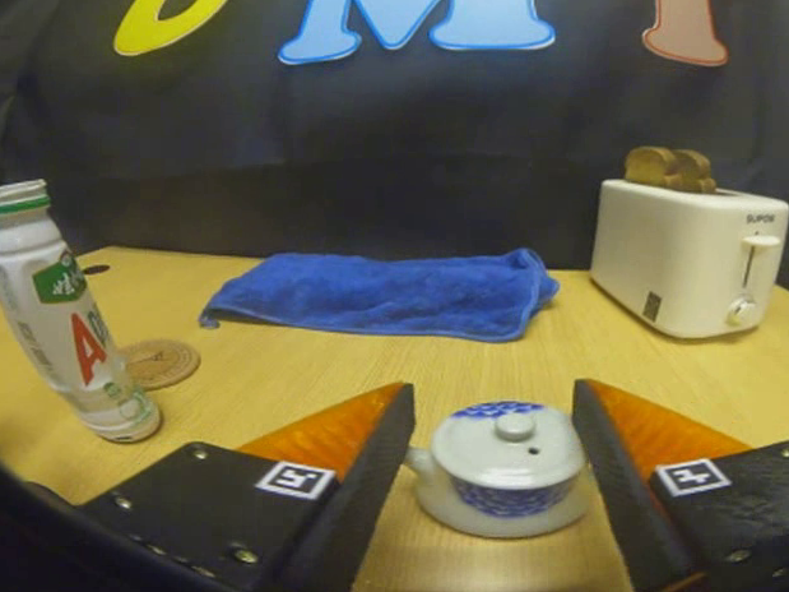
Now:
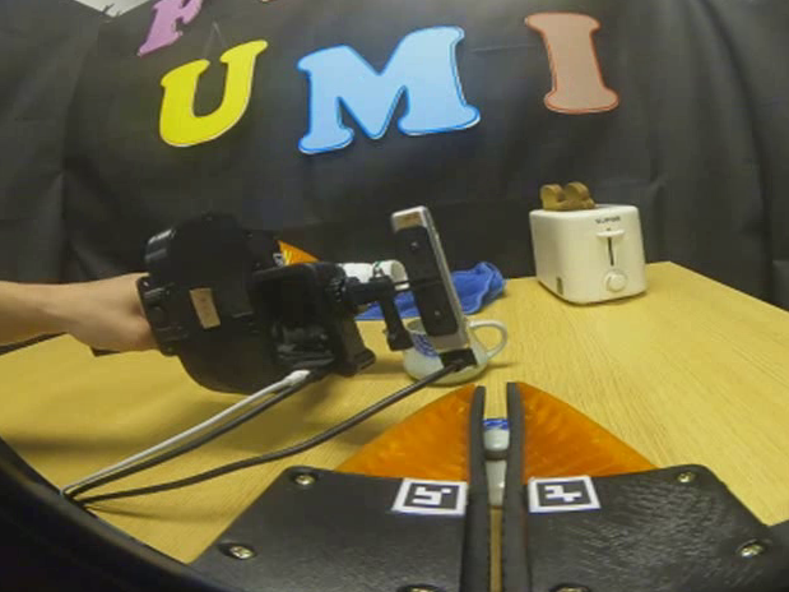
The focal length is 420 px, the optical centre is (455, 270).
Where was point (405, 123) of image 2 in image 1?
[442, 32]
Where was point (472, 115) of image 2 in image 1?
[543, 34]
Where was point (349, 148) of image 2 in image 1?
[350, 60]
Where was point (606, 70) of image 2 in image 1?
[717, 20]
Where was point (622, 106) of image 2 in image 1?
[730, 66]
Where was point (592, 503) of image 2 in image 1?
on the gripper
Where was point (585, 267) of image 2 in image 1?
[710, 285]
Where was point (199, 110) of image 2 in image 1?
[165, 13]
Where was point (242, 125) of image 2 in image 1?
[211, 28]
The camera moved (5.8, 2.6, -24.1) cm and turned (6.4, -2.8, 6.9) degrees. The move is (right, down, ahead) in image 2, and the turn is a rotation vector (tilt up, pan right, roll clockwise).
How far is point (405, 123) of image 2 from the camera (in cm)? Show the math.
Match in image 1: (442, 32)
Lens distortion: too large to triangulate
Estimated depth ≈ 72.9 cm
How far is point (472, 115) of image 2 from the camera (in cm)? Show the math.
Match in image 1: (543, 34)
Lens distortion: too large to triangulate
Estimated depth ≈ 71.2 cm
